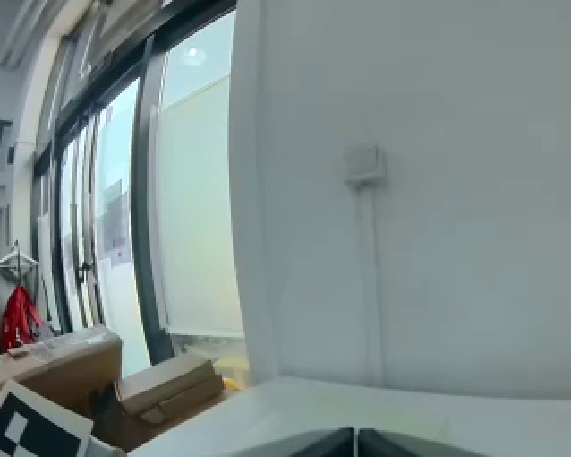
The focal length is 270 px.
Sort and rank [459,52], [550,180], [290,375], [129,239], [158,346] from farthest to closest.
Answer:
[129,239] > [158,346] > [290,375] > [459,52] > [550,180]

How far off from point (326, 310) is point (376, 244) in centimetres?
19.8

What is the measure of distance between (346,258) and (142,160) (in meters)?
1.510

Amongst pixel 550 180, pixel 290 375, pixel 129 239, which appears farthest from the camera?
pixel 129 239

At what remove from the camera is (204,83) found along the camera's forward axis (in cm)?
148.5

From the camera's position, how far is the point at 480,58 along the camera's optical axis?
476 mm

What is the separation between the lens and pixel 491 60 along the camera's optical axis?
0.463 m

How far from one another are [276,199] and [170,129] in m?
1.212

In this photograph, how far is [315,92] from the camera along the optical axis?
68.2cm

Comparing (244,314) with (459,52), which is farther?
(244,314)

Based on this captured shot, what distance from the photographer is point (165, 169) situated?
1583 mm

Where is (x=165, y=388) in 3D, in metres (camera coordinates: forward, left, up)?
(0.590, 0.316, -0.370)

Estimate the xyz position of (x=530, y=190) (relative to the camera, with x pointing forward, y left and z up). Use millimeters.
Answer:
(399, -468, 103)

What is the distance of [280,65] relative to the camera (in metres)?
0.754

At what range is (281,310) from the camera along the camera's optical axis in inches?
26.66

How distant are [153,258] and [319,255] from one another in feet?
4.102

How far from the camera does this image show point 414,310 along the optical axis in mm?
501

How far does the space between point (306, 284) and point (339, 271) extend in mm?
90

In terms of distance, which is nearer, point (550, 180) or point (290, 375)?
point (550, 180)

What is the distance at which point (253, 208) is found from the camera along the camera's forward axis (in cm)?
72.3

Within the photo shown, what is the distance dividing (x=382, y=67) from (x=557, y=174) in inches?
18.05

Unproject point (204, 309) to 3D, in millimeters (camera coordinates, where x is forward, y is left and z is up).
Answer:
(1331, 415, -387)

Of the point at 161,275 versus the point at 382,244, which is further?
the point at 161,275
